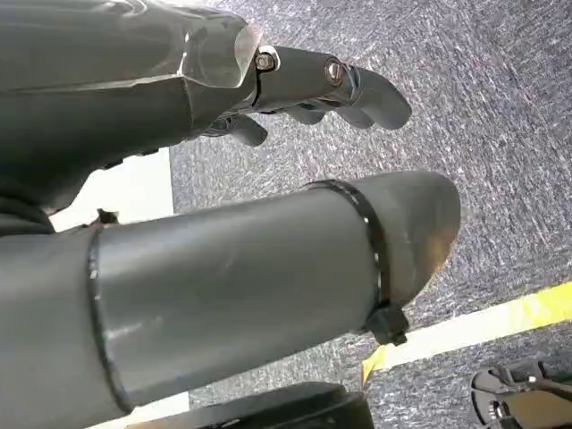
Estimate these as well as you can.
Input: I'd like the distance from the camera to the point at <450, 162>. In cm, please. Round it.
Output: ~66 centimeters.
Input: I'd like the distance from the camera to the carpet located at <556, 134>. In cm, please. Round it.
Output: ~54 centimeters.
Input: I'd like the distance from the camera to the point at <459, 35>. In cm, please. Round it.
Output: ~68 centimeters.
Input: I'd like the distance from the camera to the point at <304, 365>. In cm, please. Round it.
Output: ~84 centimeters.
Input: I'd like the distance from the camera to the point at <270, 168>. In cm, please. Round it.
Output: ~103 centimeters.
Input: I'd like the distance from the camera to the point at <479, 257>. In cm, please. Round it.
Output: ~60 centimeters.
